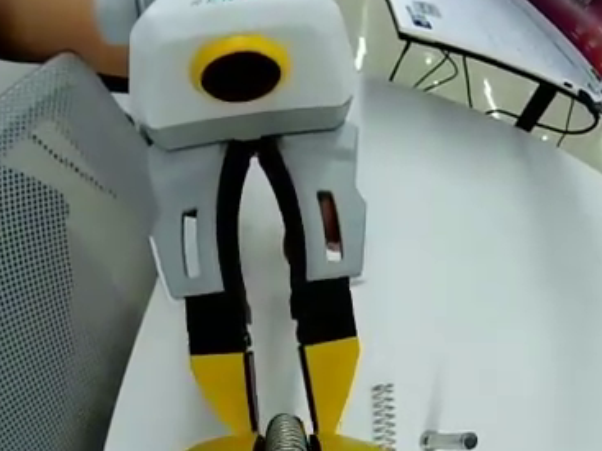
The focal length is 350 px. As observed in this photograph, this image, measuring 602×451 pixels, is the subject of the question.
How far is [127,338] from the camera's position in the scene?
0.275 metres

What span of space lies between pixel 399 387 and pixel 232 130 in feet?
0.706

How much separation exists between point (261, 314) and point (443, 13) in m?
0.363

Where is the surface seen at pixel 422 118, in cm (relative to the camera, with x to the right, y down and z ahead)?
(15.5, -14.1, 41.8)

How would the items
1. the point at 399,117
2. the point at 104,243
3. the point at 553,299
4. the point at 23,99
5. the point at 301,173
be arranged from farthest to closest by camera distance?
the point at 399,117, the point at 553,299, the point at 104,243, the point at 23,99, the point at 301,173

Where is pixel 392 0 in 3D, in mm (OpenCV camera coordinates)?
(103, -251, 317)

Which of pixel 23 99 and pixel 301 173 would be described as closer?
pixel 301 173

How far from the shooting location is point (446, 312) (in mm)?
269

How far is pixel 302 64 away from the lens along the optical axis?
8.2cm

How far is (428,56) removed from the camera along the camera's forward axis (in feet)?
5.667

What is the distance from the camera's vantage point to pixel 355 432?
0.208 meters

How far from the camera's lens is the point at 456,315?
0.879ft

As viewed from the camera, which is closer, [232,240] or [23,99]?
[232,240]

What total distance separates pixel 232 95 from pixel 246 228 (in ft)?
0.696

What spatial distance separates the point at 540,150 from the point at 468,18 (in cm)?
24.3

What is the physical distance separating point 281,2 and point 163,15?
2.9 centimetres

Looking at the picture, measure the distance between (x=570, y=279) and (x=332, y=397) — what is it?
13.98 inches

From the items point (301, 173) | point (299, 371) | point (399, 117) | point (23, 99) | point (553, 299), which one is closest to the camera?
point (301, 173)

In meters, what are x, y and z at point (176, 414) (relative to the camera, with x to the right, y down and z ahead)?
(-0.084, 0.126, 0.200)

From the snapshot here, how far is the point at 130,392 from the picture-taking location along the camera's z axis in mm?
204

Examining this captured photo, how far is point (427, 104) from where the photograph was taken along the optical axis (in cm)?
44.1

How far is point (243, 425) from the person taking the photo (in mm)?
117
